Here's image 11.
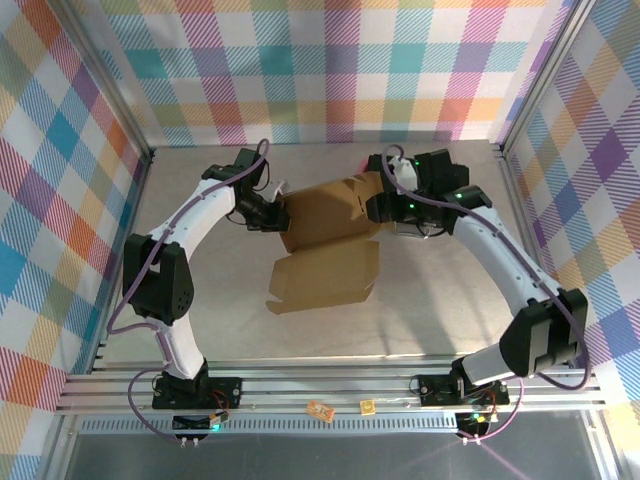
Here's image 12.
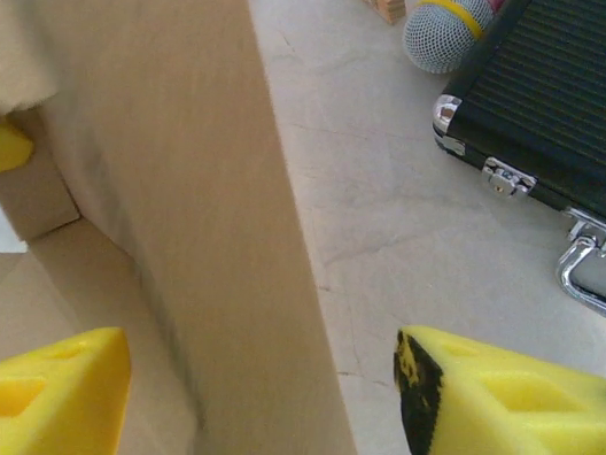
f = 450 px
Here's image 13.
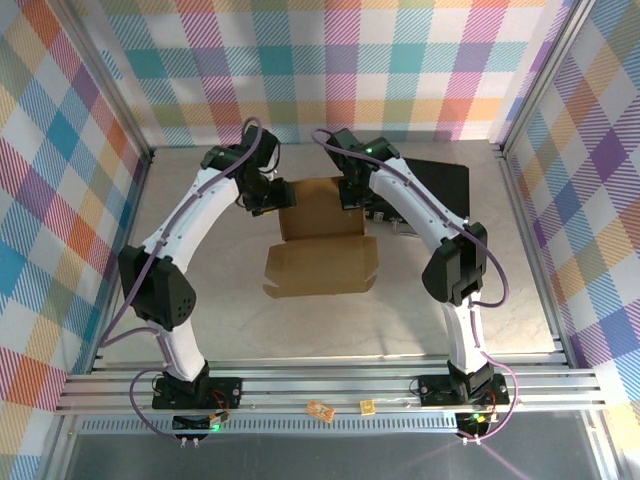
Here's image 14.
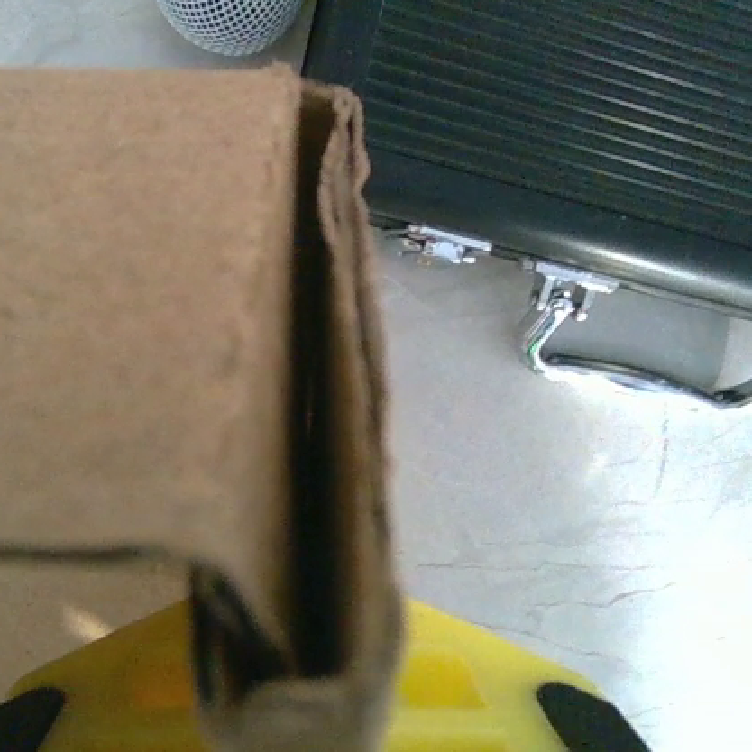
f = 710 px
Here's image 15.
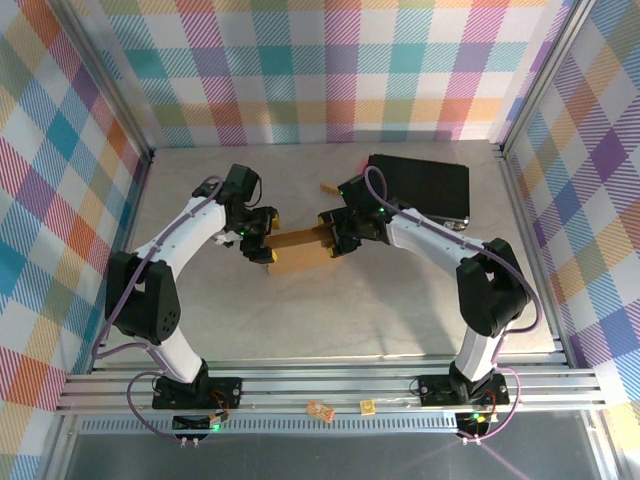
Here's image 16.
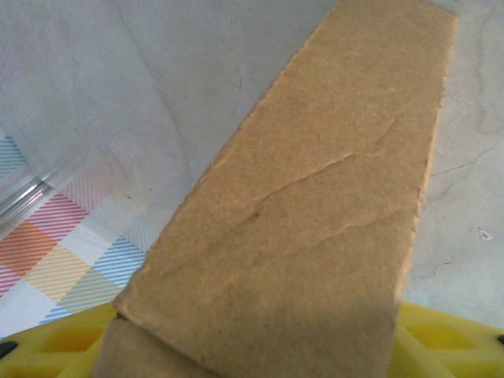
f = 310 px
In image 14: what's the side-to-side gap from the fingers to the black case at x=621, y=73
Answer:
90 mm right.
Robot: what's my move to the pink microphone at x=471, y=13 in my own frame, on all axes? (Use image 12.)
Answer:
130 mm right, 44 mm up, 221 mm forward.
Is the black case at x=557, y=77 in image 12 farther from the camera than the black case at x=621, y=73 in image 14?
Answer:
Yes.
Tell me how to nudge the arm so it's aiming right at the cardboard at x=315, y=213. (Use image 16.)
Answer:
13 mm right, 39 mm up.
